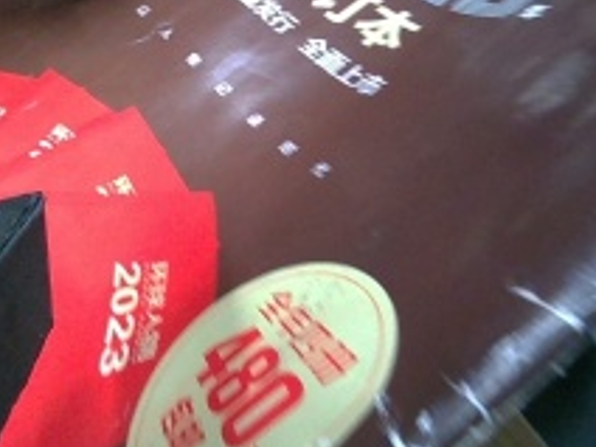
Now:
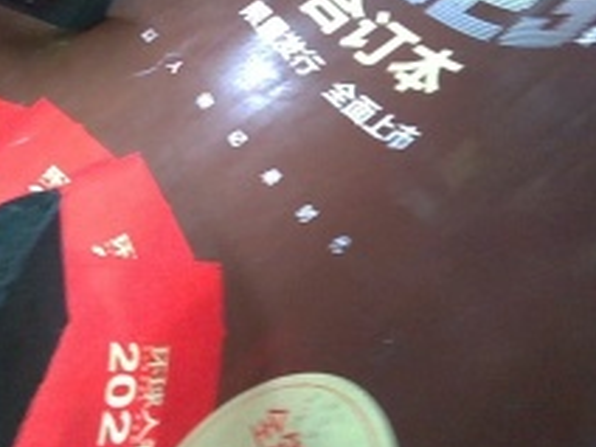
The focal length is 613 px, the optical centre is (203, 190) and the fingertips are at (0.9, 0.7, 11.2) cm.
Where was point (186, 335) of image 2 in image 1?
[184, 251]
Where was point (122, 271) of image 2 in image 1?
[123, 206]
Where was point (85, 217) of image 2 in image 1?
[89, 164]
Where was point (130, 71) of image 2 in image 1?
[127, 40]
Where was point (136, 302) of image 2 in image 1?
[136, 230]
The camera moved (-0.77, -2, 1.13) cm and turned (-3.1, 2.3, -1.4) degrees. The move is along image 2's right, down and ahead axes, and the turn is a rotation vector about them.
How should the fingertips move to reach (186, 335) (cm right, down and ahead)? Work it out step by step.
Same point in image 1: (184, 251)
Lens distortion: small
With the camera's turn undone = (184, 251) rotated by (3.1, -2.3, 1.4) degrees = (158, 217)
Shift in y = 217 - 335 = -118 px
Pixels from centre = 217 - 190 = 27 px
Depth = (focal length * move down - pixels from centre * move ahead) / shift = (613 * (-2) - 27 * 1.13) / (-118) = (-1226 - 30.51) / (-118) = -1256.51 / (-118) = 10.6 cm
Right of the camera = (x - centre x) * depth / focal length = (186 - 203) * 10.6 / 613 = -0.3 cm
Down from the camera = (y - centre y) * depth / focal length = (335 - 190) * 10.6 / 613 = 2.5 cm
Offset = (right, down, depth) - fingertips = (-0.3, 2.5, 10.6) - (0.9, 0.7, 11.2) = (-1.2, 1.8, -0.6) cm
Is that point where the fingertips would close? maybe
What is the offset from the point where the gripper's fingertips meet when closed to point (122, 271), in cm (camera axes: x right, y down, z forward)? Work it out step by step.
Same point in image 1: (123, 206)
Lens distortion: small
With the camera's turn undone = (123, 206) rotated by (3.1, -2.3, 1.4) degrees = (98, 171)
Shift in y = 171 - 271 = -100 px
Pixels from centre = 171 - 190 = -19 px
Depth = (focal length * move down - pixels from centre * move ahead) / shift = (613 * (-2) - (-19) * 1.13) / (-100) = (-1226 - (-21.47)) / (-100) = -1204.53 / (-100) = 12.0 cm
Right of the camera = (x - centre x) * depth / focal length = (122 - 203) * 12.0 / 613 = -1.6 cm
Down from the camera = (y - centre y) * depth / focal length = (271 - 190) * 12.0 / 613 = 1.6 cm
Offset = (right, down, depth) - fingertips = (-1.6, 1.6, 12.0) - (0.9, 0.7, 11.2) = (-2.5, 0.9, 0.8) cm
Is that point where the fingertips would close? maybe
